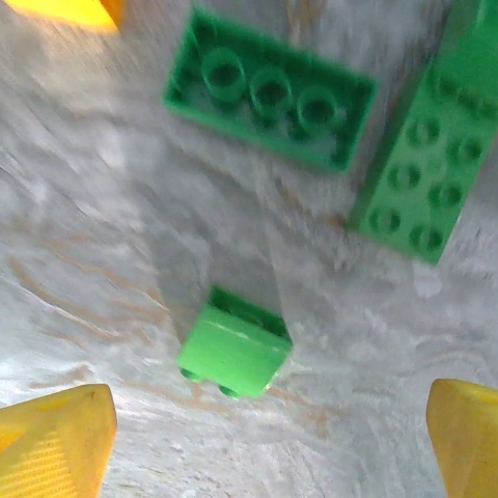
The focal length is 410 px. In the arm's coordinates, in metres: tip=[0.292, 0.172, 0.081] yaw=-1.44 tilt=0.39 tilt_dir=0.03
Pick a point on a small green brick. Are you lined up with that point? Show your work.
Small green brick: at (236, 344)
Where the gripper would land: (267, 354)
Gap right in the image ≈ -0.010 m
Gap up in the image ≈ 0.004 m
Image right, in the arm's axes = (cos(yaw), sin(yaw)) = (cos(-1.44), sin(-1.44)) = (0.130, -0.991)
Image up, in the arm's axes = (-sin(yaw), cos(yaw)) = (0.991, 0.130)
Move = gap right × image right + gap up × image up = -0.010 × (0.130, -0.991) + 0.004 × (0.991, 0.130) = (0.003, 0.010) m
New position = tip + move = (0.292, 0.172) + (0.003, 0.010) = (0.295, 0.182) m
Length of the move = √(0.003² + 0.010²) = 0.010 m
Lined up (within 0.02 m)? 0.010 < 0.02, so yes
